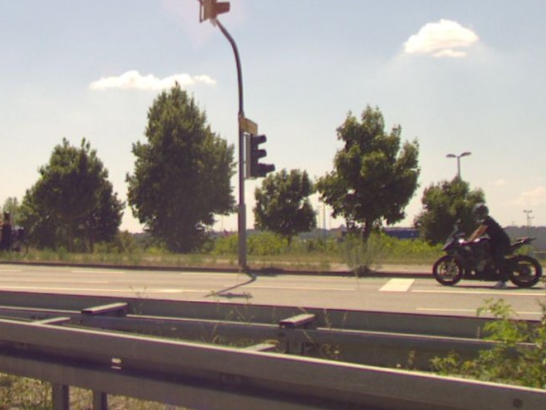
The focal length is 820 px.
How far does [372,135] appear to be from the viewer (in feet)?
135

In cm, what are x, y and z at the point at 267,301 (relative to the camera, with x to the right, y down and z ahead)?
(-13, 156, 1408)

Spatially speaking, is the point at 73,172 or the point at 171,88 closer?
the point at 171,88

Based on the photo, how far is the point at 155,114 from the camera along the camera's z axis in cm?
4019

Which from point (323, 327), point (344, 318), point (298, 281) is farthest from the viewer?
point (298, 281)

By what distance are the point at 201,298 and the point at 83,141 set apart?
145 ft

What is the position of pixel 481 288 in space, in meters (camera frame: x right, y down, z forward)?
(3.94, 1.57, 17.33)

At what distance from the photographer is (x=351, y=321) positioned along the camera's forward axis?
11.2 m

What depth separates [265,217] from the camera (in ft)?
181

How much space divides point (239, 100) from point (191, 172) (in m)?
16.7

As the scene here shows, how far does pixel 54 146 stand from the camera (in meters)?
56.9

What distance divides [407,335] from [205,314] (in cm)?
297

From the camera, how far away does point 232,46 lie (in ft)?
71.0

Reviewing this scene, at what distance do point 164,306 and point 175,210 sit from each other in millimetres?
26211

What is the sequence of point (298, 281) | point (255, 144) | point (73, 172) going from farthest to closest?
point (73, 172) > point (255, 144) > point (298, 281)

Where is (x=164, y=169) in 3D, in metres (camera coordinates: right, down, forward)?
(-4.98, -1.57, 37.87)

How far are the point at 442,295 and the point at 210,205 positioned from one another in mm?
23721

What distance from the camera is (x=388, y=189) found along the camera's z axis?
4041 cm

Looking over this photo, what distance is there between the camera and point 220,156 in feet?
127

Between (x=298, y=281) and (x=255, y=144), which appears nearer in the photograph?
(x=298, y=281)

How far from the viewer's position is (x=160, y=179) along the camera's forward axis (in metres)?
38.7

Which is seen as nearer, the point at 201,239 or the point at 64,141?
the point at 201,239

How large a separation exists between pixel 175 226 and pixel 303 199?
58.5 ft
